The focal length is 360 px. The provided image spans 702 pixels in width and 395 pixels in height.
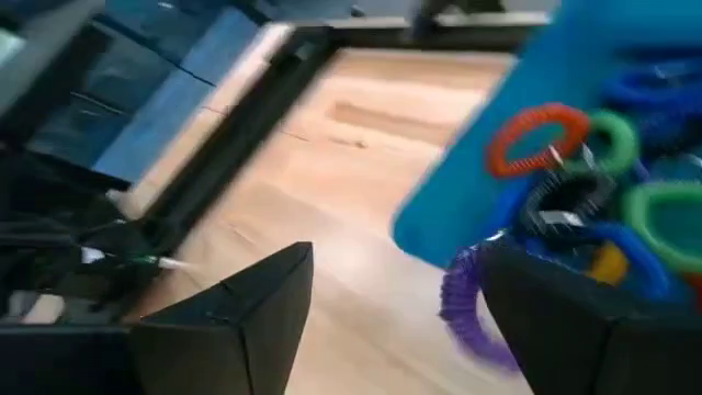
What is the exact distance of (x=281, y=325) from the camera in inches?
3.07

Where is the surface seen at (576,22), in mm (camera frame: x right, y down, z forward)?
(138, -112, 226)

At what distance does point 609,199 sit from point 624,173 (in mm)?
17

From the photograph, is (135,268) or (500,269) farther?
(135,268)

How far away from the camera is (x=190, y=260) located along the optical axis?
0.406 metres

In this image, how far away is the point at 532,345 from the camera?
0.264 feet

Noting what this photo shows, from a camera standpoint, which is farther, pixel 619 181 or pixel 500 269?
pixel 619 181

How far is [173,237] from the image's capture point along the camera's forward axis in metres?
0.416

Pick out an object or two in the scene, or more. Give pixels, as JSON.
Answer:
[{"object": "purple coil ring", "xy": [460, 288]}]

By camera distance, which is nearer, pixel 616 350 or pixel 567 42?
pixel 616 350

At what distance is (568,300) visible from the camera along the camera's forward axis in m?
0.069

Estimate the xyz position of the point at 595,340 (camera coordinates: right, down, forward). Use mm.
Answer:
(42, 25, 63)

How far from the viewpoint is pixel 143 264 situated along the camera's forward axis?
397 millimetres

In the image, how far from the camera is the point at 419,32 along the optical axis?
33.6cm

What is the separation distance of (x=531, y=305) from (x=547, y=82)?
0.199 metres

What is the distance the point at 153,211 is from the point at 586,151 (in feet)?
1.521

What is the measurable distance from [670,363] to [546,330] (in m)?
0.027

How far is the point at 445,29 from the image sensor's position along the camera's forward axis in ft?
1.069
